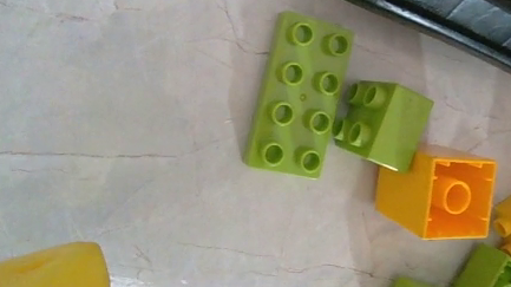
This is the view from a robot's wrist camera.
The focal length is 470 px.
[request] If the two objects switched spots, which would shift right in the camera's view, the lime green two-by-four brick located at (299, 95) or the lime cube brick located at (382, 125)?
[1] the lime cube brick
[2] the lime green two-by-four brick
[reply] 2
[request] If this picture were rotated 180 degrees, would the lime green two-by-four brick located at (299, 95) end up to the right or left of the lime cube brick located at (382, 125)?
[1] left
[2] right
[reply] 2
